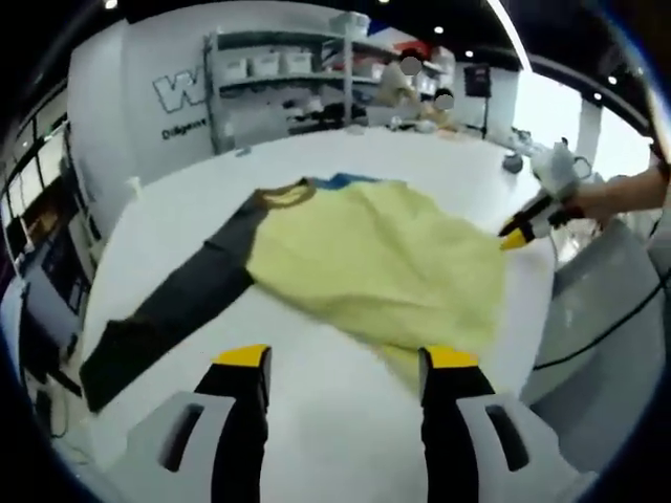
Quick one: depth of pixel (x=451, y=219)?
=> 35.5 centimetres
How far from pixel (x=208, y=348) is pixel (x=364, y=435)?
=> 17.1 centimetres
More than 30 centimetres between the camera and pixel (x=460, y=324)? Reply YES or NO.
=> NO
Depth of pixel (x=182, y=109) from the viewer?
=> 163.3 centimetres
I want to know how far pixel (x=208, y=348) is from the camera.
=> 18.6 centimetres
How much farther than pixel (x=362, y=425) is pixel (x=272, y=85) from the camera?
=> 198.8 centimetres
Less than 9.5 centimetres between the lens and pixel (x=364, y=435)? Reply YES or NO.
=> NO
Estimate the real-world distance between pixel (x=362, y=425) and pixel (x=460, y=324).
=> 14.2 centimetres
